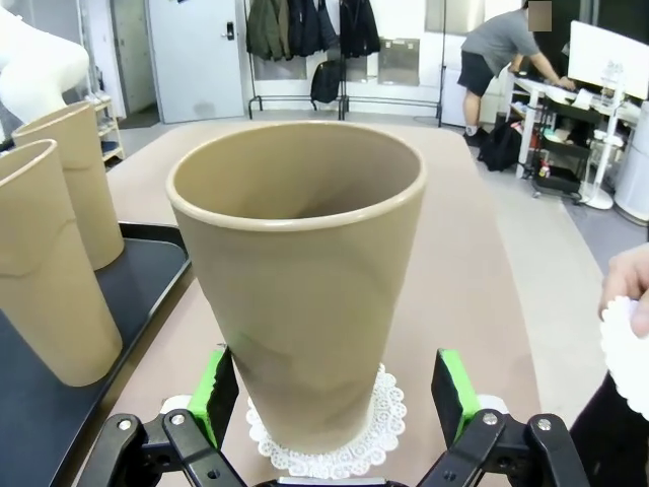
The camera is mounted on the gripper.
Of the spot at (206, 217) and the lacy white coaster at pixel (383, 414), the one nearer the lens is the spot at (206, 217).
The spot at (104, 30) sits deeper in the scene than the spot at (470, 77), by 88 cm.
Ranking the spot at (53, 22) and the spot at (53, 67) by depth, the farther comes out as the spot at (53, 22).
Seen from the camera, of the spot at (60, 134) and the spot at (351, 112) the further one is the spot at (351, 112).
